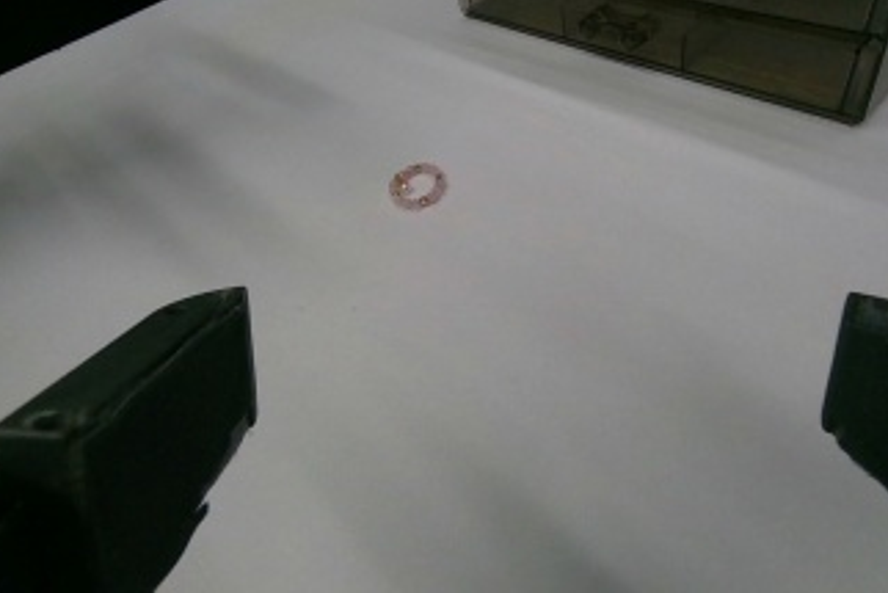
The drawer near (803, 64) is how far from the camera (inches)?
9.4

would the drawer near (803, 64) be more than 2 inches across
no

